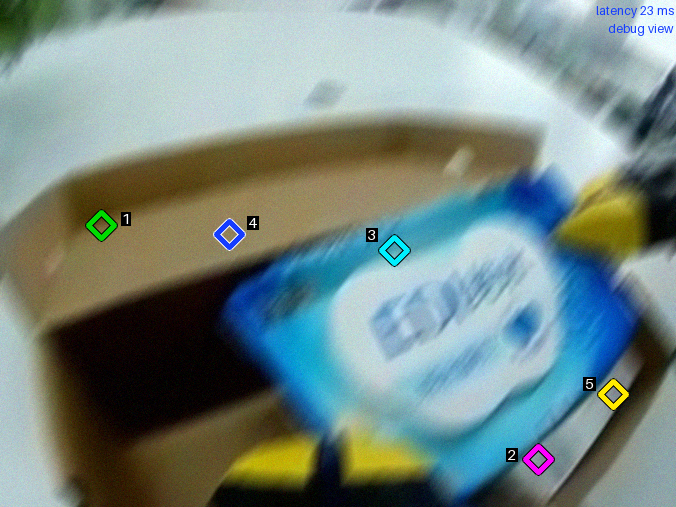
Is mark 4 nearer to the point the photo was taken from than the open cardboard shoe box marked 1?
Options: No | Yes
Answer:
Yes
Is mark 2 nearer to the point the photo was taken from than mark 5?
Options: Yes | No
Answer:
Yes
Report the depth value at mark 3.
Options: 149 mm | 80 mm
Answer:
149 mm
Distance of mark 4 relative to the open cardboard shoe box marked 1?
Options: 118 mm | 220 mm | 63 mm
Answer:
118 mm
